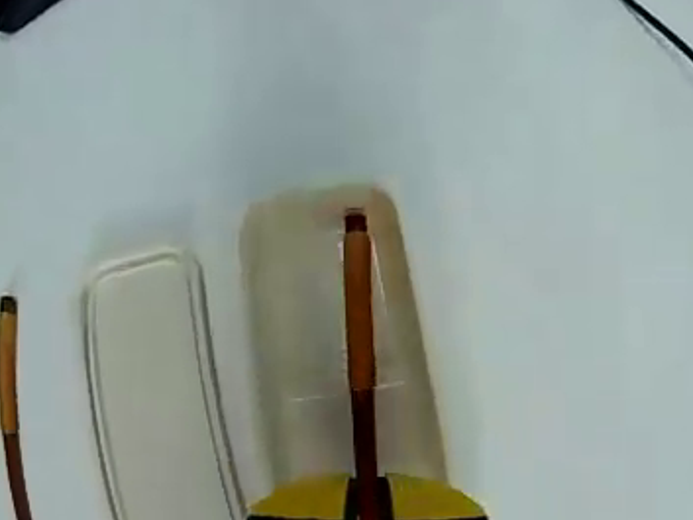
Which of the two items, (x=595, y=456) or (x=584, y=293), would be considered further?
(x=584, y=293)

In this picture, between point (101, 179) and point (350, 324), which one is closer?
point (350, 324)

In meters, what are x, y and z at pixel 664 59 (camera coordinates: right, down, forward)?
(0.211, -0.141, 0.194)

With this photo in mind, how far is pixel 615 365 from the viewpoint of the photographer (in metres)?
0.134

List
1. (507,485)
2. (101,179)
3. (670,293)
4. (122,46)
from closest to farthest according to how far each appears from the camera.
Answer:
(507,485) → (670,293) → (101,179) → (122,46)

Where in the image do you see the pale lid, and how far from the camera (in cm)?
(158,420), 13.2 cm

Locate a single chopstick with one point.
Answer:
[14,466]

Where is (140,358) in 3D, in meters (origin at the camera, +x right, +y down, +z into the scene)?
(-0.078, 0.036, 0.140)

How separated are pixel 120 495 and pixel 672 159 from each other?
0.299m

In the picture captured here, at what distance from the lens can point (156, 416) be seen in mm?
133

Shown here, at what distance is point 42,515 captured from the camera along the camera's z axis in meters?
0.118

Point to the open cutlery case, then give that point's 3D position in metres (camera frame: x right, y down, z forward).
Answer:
(299, 322), at (-0.016, 0.022, 0.143)

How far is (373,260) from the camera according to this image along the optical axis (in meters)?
0.148

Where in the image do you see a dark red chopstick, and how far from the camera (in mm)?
(356,401), 125 mm

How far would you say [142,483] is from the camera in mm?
124

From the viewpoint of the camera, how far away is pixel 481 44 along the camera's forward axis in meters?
0.190

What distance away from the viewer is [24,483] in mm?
122

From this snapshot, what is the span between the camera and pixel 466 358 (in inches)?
5.42

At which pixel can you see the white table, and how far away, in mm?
(572, 226), 154 mm

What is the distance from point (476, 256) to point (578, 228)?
1.93 inches

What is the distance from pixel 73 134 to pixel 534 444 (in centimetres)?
25.9

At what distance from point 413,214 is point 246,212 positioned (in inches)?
2.54
